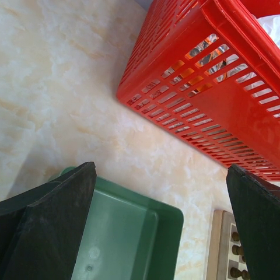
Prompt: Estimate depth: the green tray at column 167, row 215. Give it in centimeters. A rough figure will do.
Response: 34 cm

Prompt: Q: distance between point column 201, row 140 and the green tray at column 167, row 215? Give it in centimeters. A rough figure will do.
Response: 14 cm

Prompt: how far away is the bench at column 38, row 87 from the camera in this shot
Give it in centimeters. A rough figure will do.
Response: 31 cm

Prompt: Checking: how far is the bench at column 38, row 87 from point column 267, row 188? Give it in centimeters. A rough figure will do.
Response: 30 cm

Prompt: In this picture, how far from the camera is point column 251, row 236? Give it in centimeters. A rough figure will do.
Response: 10 cm

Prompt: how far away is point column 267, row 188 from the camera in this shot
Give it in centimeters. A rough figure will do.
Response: 10 cm

